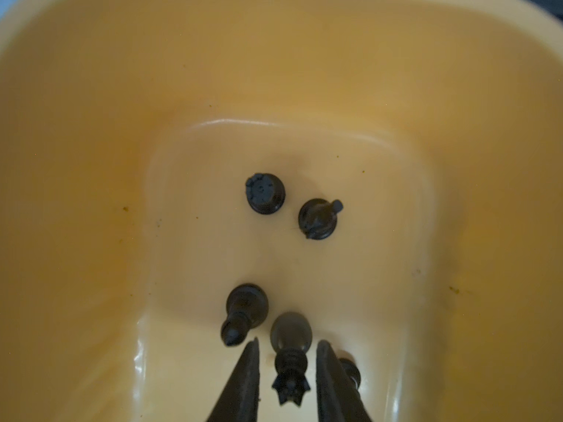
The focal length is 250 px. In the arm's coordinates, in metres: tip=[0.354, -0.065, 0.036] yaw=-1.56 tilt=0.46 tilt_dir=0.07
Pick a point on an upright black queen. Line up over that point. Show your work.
Upright black queen: pixel (289, 356)
Spot straight below the gripper: (286, 358)
Offset right in the picture ≈ 0.001 m
Offset up in the picture ≈ 0.001 m
Picture right, in the arm's axes = (cos(yaw), sin(yaw)) = (cos(-1.56), sin(-1.56)) = (0.011, -1.000)
Picture up, in the arm's axes = (-sin(yaw), cos(yaw)) = (1.000, 0.011)
Move = offset right × picture right + offset up × picture up = 0.001 × (0.011, -1.000) + 0.001 × (1.000, 0.011) = (0.001, -0.001) m
New position = tip + move = (0.354, -0.065) + (0.001, -0.001) = (0.355, -0.066) m
Distance to move = √(0.001² + (-0.001)²) = 0.001 m
Lined up to begin with (within 0.02 m)? 0.001 < 0.02, so yes
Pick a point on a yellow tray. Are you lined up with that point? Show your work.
Yellow tray: pixel (53, 192)
Spot straight below the gripper: (286, 358)
Offset right in the picture ≈ -0.074 m
Offset up in the picture ≈ 0.058 m
Picture right, in the arm's axes = (cos(yaw), sin(yaw)) = (cos(-1.56), sin(-1.56)) = (0.011, -1.000)
Picture up, in the arm's axes = (-sin(yaw), cos(yaw)) = (1.000, 0.011)
Move = offset right × picture right + offset up × picture up = -0.074 × (0.011, -1.000) + 0.058 × (1.000, 0.011) = (0.057, 0.075) m
New position = tip + move = (0.354, -0.065) + (0.057, 0.075) = (0.411, 0.010) m
Distance to move = √(0.057² + 0.075²) = 0.094 m
Lined up (within 0.02 m)? 0.094 ≥ 0.02, so no
